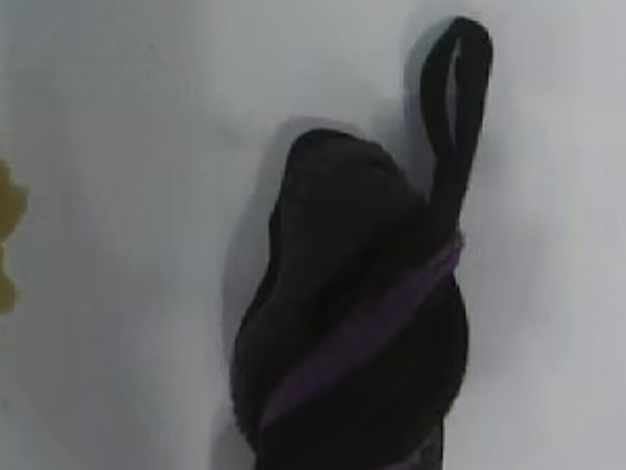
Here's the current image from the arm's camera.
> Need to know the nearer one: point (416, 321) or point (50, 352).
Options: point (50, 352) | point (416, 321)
point (416, 321)
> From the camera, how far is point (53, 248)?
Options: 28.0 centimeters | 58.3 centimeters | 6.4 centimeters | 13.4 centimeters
28.0 centimeters
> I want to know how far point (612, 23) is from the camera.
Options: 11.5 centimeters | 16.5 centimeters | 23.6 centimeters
23.6 centimeters
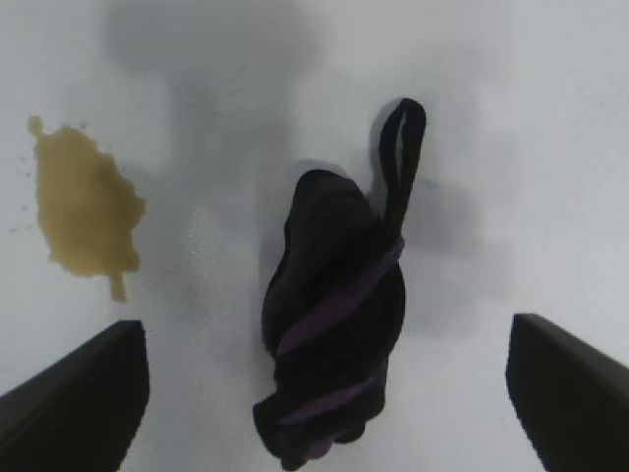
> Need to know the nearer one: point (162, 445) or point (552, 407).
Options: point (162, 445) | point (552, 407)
point (552, 407)
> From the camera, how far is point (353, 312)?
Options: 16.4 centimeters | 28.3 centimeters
16.4 centimeters
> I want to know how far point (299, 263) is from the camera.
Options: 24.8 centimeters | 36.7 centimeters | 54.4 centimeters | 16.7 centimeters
16.7 centimeters
